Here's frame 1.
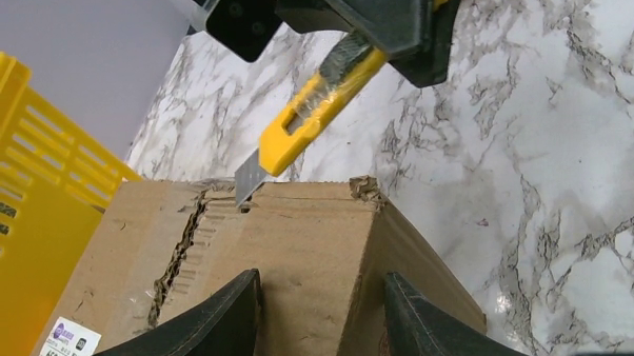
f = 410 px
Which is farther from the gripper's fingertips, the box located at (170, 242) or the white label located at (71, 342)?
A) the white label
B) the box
A
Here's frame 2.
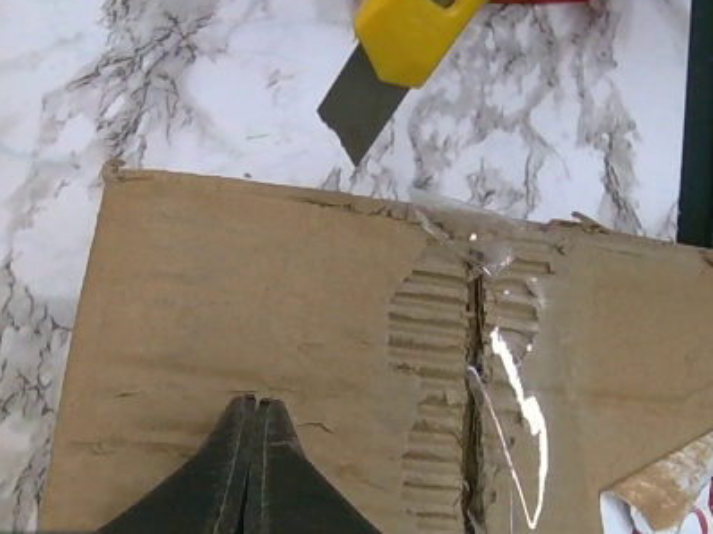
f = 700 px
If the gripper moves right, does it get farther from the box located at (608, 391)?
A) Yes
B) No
B
